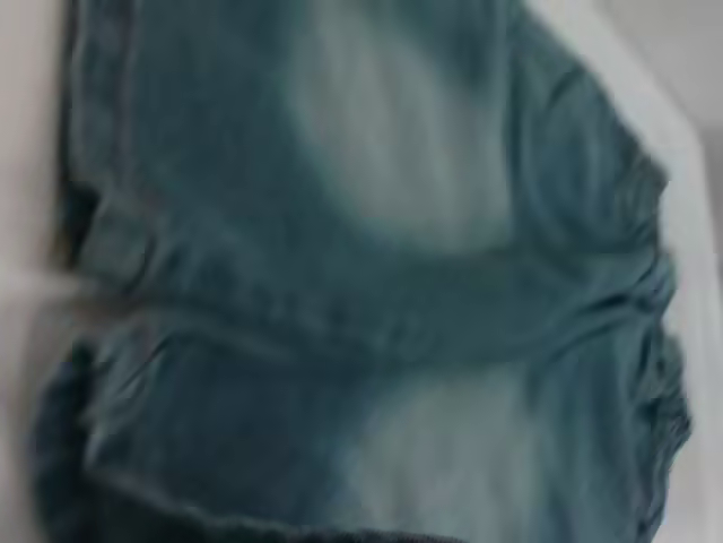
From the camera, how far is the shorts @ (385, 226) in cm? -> The range from the camera to the shorts @ (385, 226) is 28.5 centimeters.
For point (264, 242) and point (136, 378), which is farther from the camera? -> Between point (264, 242) and point (136, 378), the one lying at greater depth is point (264, 242).
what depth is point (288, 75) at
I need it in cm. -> In camera coordinates, point (288, 75) has a depth of 25.0 centimeters.
